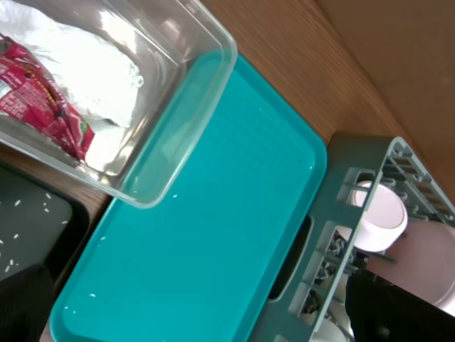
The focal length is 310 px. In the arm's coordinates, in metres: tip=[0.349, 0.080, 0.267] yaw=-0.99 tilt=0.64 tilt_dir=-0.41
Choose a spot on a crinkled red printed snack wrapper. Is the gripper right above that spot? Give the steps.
Crinkled red printed snack wrapper: pixel (13, 81)
Going straight down, the gripper lands at: (64, 176)
Error right in the image ≈ -0.043 m
Error up in the image ≈ 0.087 m
Image right, in the arm's axes = (cos(yaw), sin(yaw)) = (cos(-0.99), sin(-0.99)) = (0.549, -0.836)
Image up, in the arm's axes = (-sin(yaw), cos(yaw)) = (0.836, 0.549)
Move = error right · image right + error up · image up = -0.043 · (0.549, -0.836) + 0.087 · (0.836, 0.549) = (0.049, 0.084) m
Target = tip + move = (0.349, 0.080) + (0.049, 0.084) = (0.398, 0.164) m
Length of the move = √(0.049² + 0.084²) = 0.097 m
Lined up (within 0.02 m)? 0.097 ≥ 0.02, so no
